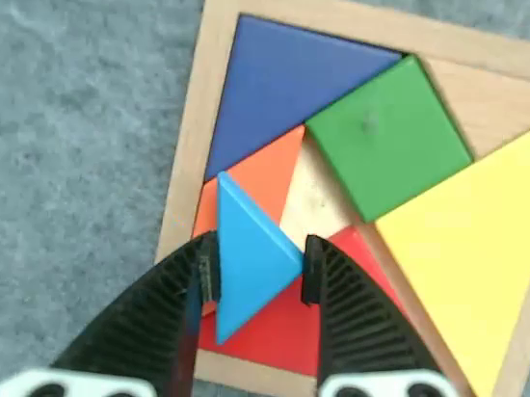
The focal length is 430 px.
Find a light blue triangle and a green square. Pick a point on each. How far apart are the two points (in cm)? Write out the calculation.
Light blue triangle: pixel (248, 257), depth ≈ 11.9 cm
Green square: pixel (390, 137), depth ≈ 12.3 cm
Offset in the image plane ≈ 5.2 cm
Depth offset = 12.3 - 11.9 = 0.4 cm
Straight-line distance = sqrt(offset in the image plane^2 + depth offset^2) = sqrt(5.2^2 + 0.4^2) = 5.2 cm
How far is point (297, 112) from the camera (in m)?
0.12
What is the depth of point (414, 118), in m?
0.12
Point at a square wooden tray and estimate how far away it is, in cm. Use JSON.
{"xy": [189, 156], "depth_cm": 12.9}
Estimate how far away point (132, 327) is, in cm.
8.7
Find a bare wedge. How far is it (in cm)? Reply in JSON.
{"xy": [318, 198], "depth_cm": 13.5}
